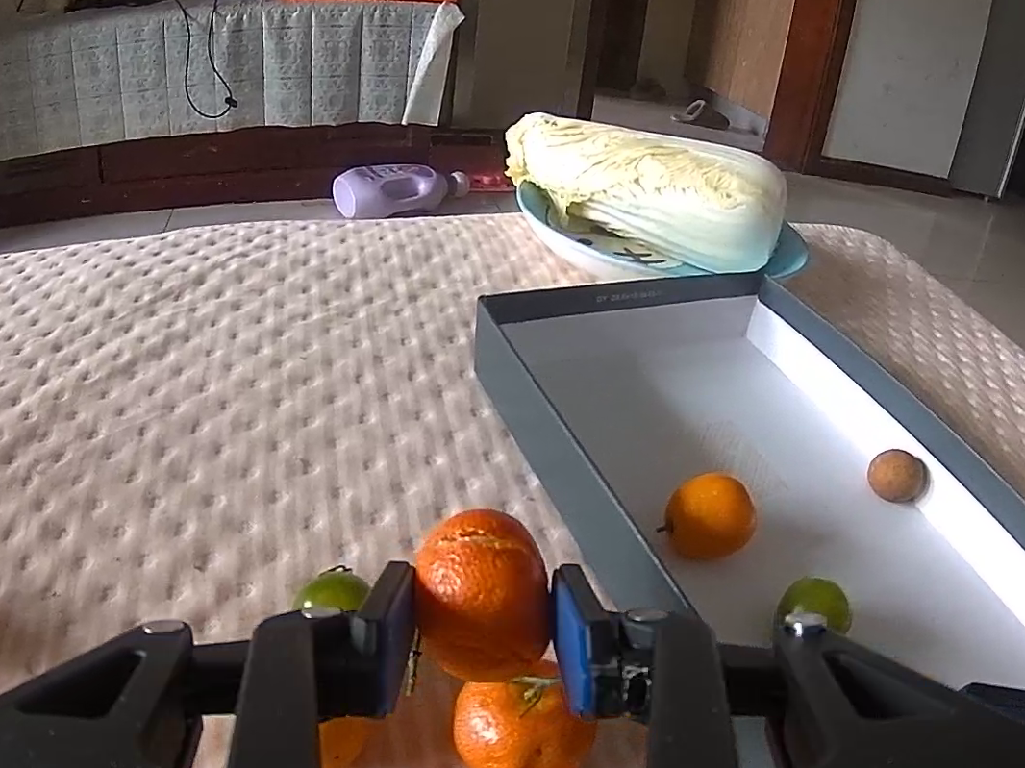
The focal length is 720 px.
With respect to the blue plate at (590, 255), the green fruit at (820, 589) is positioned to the right in the frame.
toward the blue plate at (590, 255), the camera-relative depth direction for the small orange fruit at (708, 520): farther
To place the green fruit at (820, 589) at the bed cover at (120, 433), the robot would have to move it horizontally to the left in the image.
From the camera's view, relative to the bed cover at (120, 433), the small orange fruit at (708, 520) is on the right.
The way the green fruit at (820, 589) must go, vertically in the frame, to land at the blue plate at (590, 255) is up.
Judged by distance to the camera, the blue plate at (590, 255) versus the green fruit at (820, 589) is farther.
